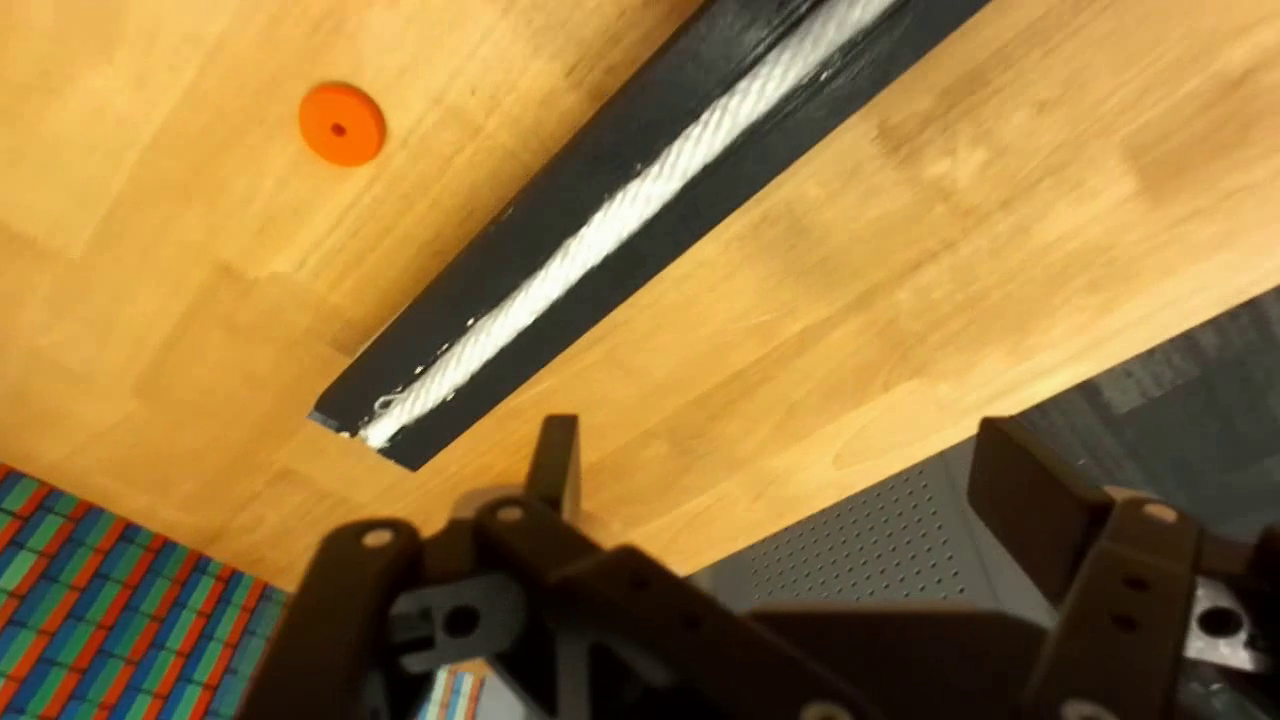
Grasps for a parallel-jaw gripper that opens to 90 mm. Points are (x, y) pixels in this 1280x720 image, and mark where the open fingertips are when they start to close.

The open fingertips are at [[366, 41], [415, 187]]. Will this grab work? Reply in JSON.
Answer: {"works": false, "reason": "slips"}

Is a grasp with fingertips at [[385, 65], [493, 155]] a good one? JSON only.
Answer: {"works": false, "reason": "misses"}

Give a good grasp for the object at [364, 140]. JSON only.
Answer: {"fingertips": [[286, 75], [399, 165]]}

